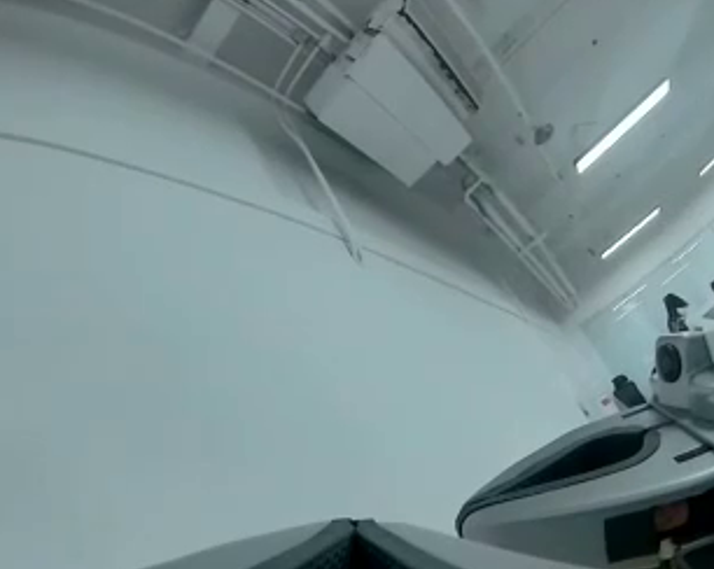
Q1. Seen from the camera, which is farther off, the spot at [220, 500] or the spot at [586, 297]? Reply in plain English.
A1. Between the spot at [586, 297] and the spot at [220, 500], the one that lies farther from the camera is the spot at [586, 297].

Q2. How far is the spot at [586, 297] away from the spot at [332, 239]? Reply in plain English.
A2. A string stretched from the spot at [586, 297] to the spot at [332, 239] would measure 630.3 cm.

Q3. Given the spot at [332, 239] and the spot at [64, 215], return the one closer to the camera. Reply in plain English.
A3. Of the spot at [332, 239] and the spot at [64, 215], the camera is closer to the spot at [64, 215].

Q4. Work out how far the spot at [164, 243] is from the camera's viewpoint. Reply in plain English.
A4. The estimated depth of the spot at [164, 243] from the camera is 69.7 cm.

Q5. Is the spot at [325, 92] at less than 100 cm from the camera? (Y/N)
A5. N.

